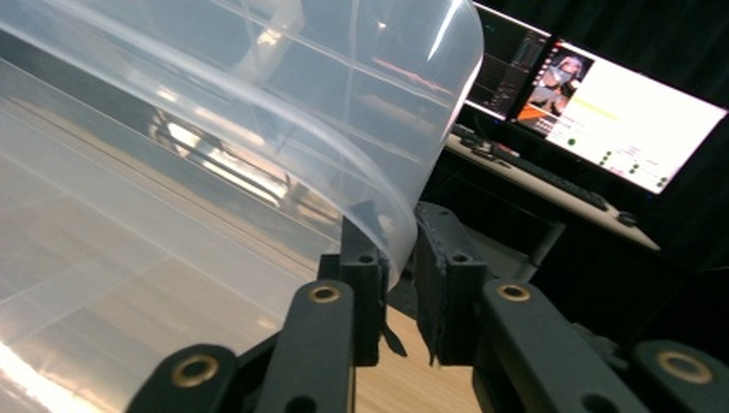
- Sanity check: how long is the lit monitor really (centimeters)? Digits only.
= 62
